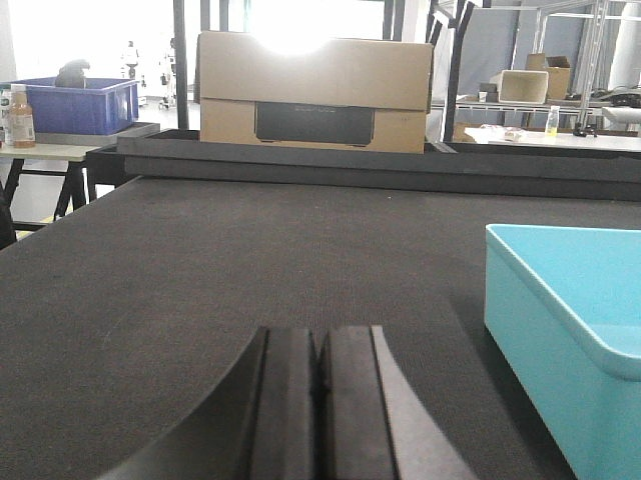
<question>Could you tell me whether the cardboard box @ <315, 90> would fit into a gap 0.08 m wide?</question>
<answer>no</answer>
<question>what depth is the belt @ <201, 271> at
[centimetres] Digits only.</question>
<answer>57.2</answer>
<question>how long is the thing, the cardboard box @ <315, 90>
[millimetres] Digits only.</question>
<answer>459</answer>
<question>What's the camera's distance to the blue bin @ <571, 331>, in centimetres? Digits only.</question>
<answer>29.9</answer>
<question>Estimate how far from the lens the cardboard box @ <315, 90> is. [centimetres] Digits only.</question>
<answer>96.7</answer>
